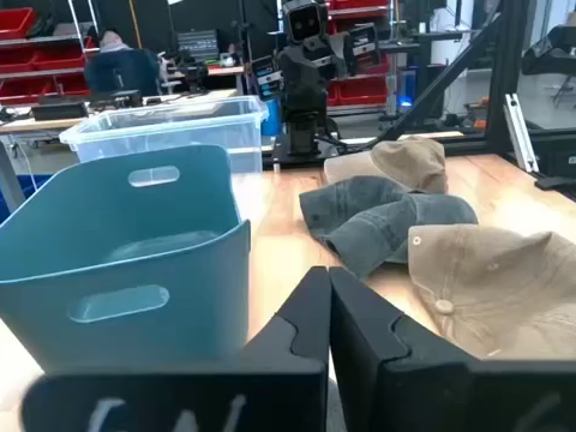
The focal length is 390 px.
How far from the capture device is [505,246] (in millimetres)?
330

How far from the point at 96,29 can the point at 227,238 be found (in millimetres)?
4721

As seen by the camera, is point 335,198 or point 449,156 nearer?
point 335,198

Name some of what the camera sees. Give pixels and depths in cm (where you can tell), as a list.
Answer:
- tan cap (519, 288): 32.3 cm
- bin (118, 259)

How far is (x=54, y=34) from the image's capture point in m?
4.055

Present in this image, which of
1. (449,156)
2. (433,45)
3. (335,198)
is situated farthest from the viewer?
(433,45)

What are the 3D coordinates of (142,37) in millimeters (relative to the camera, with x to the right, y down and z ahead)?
(-1533, -1876, 4103)

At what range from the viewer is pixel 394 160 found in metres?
0.544

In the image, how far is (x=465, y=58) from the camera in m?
0.670

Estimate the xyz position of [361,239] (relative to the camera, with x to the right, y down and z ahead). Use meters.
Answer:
(0.076, 0.024, 0.398)

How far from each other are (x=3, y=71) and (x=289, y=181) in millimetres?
4825

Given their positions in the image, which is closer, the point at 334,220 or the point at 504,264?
the point at 504,264

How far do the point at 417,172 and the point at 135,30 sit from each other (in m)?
4.390

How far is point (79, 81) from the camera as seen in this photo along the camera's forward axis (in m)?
4.175

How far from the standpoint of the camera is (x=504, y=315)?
31.6 cm

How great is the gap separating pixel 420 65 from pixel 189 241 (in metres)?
3.885

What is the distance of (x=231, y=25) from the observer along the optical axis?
4060mm

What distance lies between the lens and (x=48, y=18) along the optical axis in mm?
4026
